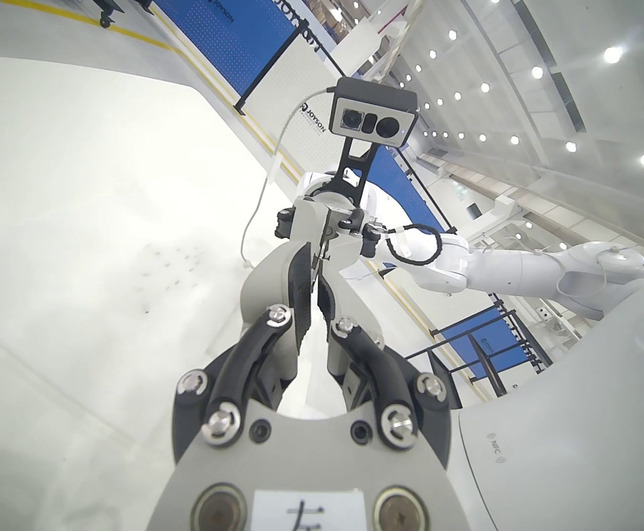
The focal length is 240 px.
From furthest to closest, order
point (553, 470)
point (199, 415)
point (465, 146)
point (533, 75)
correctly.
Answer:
point (465, 146) > point (533, 75) > point (553, 470) > point (199, 415)

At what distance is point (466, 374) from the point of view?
3367 mm

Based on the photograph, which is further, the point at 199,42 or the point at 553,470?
the point at 199,42

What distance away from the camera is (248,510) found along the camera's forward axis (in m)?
0.05

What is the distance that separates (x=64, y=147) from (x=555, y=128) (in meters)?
5.89

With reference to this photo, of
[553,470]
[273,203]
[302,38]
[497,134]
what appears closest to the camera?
[553,470]

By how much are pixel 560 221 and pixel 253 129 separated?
563.2 cm

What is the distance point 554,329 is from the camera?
12.670 ft

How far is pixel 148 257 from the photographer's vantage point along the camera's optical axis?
26.8cm

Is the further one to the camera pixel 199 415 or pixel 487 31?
pixel 487 31

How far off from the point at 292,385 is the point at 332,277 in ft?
0.97

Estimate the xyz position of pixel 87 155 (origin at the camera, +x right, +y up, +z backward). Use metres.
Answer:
(-0.269, 0.132, -0.268)

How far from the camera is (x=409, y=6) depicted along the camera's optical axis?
12.835 ft

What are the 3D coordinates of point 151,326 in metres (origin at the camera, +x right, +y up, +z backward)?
(-0.161, -0.060, -0.235)

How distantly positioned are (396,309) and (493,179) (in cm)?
462.1

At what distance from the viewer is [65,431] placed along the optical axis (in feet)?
0.50

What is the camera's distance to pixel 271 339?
86 millimetres

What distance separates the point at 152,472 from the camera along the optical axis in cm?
17.9

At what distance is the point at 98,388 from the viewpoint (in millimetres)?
179

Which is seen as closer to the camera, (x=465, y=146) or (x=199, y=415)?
(x=199, y=415)

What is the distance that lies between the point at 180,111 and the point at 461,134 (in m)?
7.09

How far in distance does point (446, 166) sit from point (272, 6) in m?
5.15

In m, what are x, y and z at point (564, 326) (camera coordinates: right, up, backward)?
(4.209, -0.999, -3.719)
